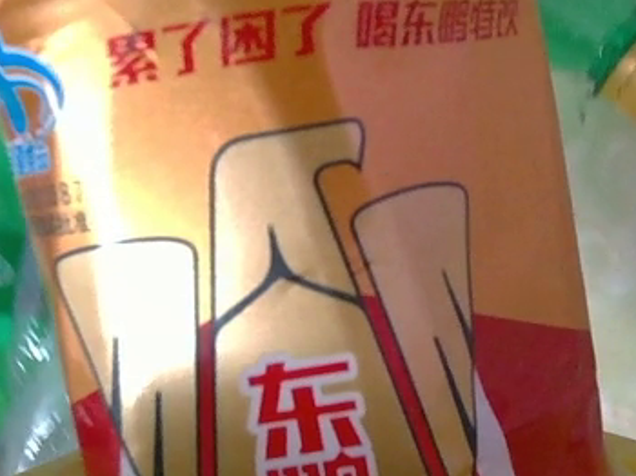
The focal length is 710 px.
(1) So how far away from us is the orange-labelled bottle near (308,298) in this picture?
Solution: 56 millimeters
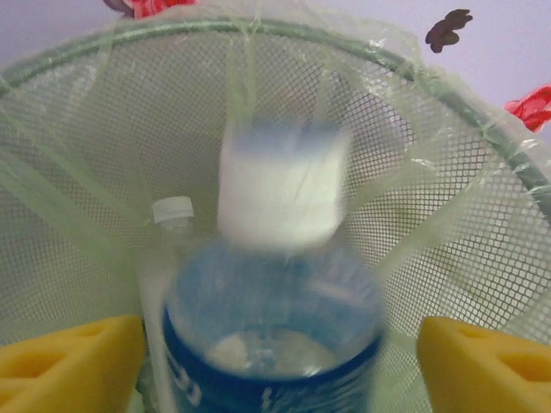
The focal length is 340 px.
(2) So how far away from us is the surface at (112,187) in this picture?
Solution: 217 millimeters
